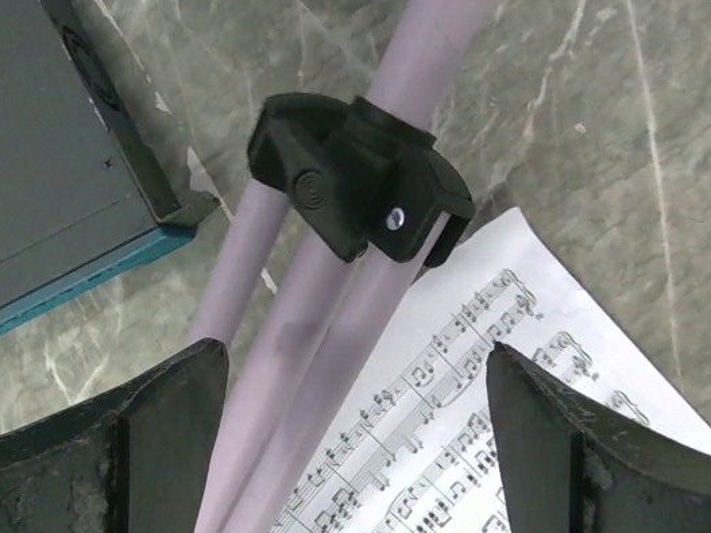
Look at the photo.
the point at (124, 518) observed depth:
9.0 cm
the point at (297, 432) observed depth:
16.7 cm
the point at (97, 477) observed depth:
8.3 cm
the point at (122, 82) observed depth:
27.4 cm
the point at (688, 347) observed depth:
27.3 cm
